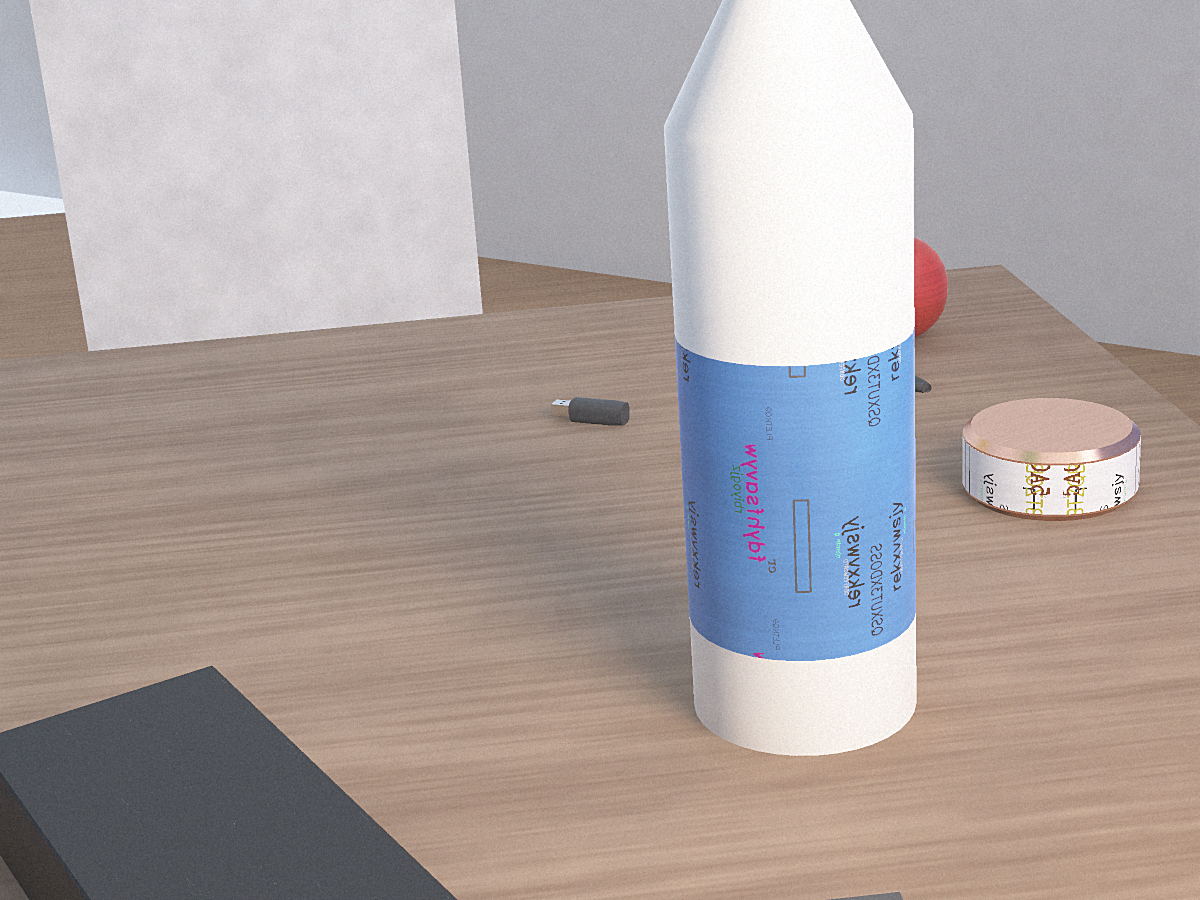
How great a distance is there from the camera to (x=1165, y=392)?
3.409m

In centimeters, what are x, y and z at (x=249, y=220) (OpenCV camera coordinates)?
(-42.7, -27.9, 229.4)

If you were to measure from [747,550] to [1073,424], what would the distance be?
0.297 metres

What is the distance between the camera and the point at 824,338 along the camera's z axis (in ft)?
2.141

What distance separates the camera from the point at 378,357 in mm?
1210

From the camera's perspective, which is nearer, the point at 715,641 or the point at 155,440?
the point at 715,641

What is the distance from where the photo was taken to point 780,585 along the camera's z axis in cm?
68.7

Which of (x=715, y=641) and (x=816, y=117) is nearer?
(x=816, y=117)

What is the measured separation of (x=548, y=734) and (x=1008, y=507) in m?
0.284

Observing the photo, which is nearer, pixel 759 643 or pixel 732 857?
pixel 732 857

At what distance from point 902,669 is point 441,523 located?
0.996 feet

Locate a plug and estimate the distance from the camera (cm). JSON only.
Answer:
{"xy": [593, 411], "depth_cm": 106.0}

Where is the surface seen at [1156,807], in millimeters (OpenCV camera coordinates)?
(196, 126, 662)

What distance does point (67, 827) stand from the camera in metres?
0.607

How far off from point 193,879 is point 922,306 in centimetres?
68.3

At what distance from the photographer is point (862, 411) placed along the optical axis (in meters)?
0.667

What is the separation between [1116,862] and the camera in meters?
0.633

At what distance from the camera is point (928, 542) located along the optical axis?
0.886 m
